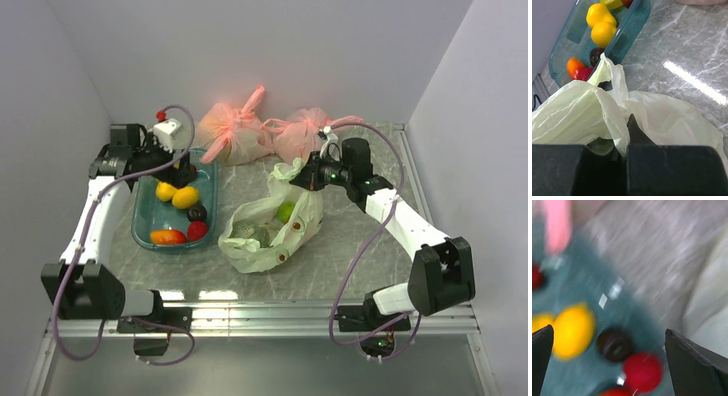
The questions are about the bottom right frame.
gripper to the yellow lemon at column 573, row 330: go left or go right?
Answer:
Left
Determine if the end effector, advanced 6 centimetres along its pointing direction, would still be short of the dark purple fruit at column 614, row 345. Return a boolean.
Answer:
True
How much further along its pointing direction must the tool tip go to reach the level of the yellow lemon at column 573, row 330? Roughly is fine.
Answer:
Around 9 centimetres
